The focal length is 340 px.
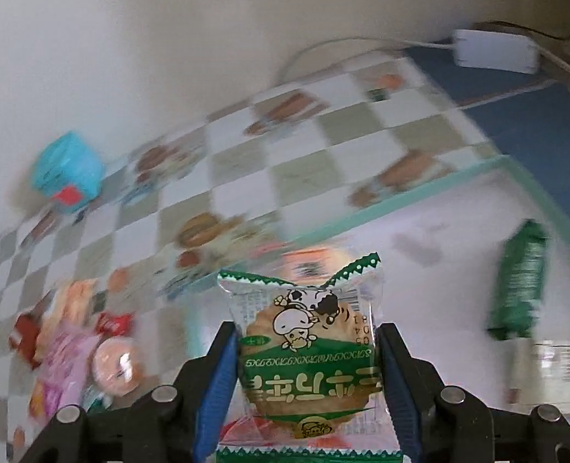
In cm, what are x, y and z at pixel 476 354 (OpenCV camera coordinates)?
(12.5, 8.1, 18.6)

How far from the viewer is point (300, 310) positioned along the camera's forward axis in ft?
0.355

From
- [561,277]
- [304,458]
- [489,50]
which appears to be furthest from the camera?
[489,50]

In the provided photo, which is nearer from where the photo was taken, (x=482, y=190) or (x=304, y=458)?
(x=304, y=458)

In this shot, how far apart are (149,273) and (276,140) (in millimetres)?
198

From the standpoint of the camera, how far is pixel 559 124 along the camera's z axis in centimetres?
27.1

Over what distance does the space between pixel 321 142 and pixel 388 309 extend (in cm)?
19.5

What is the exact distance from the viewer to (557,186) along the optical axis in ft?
0.769

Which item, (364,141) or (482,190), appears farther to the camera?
(364,141)

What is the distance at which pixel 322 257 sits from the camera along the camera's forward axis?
21.4cm

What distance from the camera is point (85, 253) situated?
1.195 feet

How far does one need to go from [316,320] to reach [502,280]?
0.155 meters

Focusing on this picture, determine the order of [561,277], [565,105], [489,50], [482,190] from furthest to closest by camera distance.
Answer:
[489,50], [565,105], [482,190], [561,277]

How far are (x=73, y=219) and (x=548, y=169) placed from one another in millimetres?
584

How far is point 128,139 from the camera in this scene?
1.468 ft

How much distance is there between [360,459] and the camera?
85 millimetres

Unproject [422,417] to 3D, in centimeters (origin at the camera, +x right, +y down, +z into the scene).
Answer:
(3.2, 4.4, 6.6)

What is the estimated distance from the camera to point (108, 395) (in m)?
0.233

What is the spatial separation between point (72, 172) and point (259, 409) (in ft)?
1.360

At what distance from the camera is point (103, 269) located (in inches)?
13.24

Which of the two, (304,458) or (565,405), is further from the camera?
(565,405)

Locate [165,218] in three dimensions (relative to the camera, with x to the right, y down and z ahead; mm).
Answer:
(-130, -14, 350)
